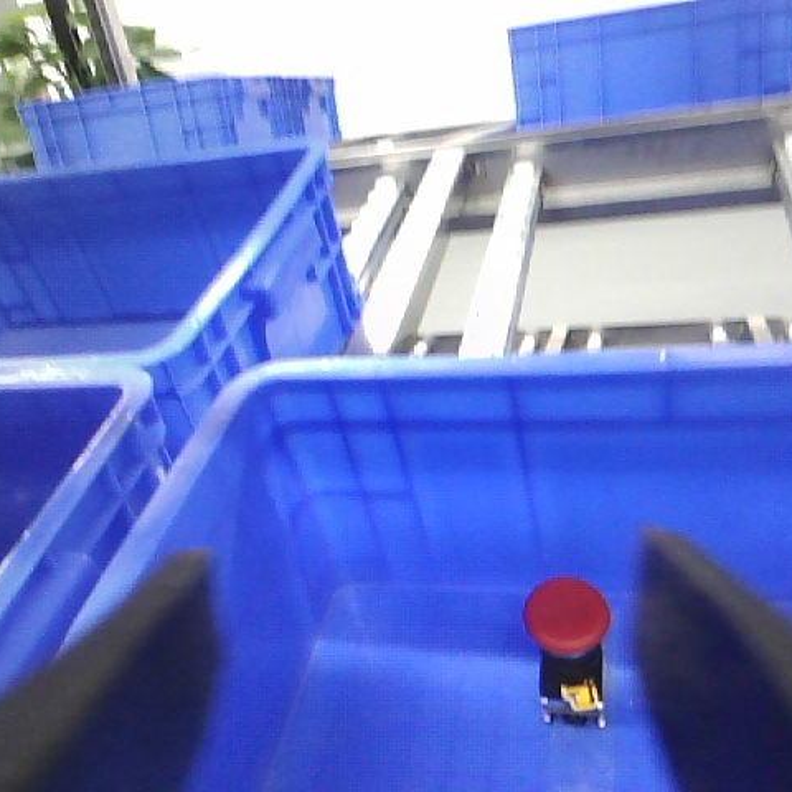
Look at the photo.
What would it take, sideways and vertically, for the arm to point at the red cap at [566, 611]?
[A] left 7 cm; down 15 cm [B] right 7 cm; down 15 cm [C] right 7 cm; up 15 cm [D] left 7 cm; up 15 cm
=> B
tcp to the red cap at [566, 611] along the approach axis, how far
[A] 41 cm [B] 20 cm
=> B
